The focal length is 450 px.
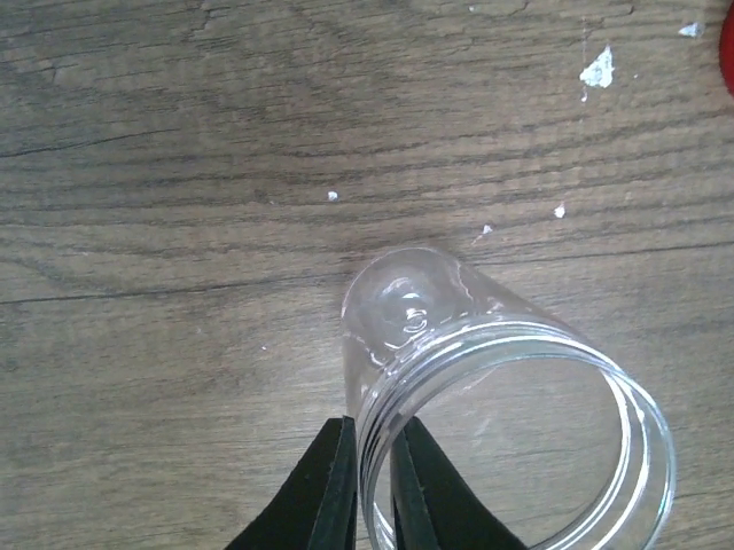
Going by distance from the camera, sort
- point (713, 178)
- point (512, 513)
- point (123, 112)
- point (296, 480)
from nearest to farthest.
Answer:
point (296, 480), point (123, 112), point (713, 178), point (512, 513)

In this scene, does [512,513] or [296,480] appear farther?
[512,513]

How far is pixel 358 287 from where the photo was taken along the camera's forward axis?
7.97 inches

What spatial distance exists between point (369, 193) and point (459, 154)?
41 mm

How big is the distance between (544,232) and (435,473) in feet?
0.517

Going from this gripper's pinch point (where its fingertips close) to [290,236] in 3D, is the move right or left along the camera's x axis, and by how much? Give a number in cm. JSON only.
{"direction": "left", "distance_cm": 3.5}

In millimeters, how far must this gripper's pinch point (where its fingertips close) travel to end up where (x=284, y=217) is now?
117

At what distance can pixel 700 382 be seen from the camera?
0.735 feet

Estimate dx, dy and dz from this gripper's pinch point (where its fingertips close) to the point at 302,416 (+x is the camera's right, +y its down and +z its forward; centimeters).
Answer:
(-3.3, 2.9, 11.4)

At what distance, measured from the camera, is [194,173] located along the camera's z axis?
0.595ft

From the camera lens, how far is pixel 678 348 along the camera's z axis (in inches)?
8.61

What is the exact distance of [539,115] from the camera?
0.188 m

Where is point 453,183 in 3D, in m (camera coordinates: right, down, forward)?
(0.035, -0.040, 0.192)

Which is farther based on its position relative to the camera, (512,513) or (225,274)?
(512,513)

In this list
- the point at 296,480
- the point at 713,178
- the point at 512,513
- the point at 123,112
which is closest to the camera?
the point at 296,480

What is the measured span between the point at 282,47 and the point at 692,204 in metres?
0.192

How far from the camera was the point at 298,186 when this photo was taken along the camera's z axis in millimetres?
186

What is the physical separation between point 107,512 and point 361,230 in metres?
0.180

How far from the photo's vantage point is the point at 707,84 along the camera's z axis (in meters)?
0.191

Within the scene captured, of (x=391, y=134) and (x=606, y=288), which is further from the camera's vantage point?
(x=606, y=288)

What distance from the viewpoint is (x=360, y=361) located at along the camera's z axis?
211 mm

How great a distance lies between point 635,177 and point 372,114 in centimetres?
12.0

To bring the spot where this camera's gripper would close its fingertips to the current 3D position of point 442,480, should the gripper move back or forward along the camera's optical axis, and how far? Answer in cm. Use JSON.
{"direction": "back", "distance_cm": 3.2}

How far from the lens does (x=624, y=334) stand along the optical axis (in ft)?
0.703

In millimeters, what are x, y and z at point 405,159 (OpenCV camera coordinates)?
(14, -50, 188)

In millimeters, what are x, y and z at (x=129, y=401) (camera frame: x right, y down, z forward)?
(-109, 55, 200)

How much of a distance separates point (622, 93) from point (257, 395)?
0.207 metres
